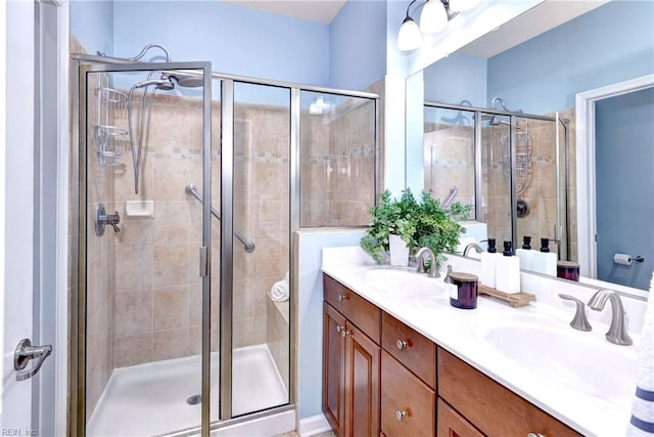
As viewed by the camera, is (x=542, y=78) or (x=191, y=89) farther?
(x=191, y=89)

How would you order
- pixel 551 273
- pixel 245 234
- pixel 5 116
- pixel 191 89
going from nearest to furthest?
pixel 5 116
pixel 551 273
pixel 191 89
pixel 245 234

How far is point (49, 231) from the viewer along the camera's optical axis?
124 centimetres

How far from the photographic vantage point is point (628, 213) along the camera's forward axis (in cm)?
99

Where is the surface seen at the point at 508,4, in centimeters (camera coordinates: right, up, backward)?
(75, 88, -132)

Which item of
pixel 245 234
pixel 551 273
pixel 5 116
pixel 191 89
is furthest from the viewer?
pixel 245 234

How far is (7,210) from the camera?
721 mm

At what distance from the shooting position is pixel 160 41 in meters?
2.27

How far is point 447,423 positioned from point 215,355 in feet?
4.16

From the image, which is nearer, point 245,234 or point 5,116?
point 5,116

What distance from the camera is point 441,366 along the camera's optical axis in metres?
0.88

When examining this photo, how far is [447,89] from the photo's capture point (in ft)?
5.60

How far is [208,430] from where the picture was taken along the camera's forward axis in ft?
5.18

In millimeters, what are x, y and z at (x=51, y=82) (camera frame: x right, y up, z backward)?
(-1065, 526, -1240)

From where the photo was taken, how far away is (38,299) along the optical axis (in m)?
1.15

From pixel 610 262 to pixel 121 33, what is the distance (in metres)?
2.93

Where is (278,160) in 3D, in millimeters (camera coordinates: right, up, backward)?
(-290, 348, -1918)

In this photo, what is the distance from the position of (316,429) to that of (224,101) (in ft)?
6.00

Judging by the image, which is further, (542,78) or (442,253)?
(442,253)

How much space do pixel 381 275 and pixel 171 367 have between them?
122 centimetres

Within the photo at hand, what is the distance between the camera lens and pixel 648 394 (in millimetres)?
421

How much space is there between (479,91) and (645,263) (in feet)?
3.09

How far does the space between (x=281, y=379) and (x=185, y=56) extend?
2.30 meters
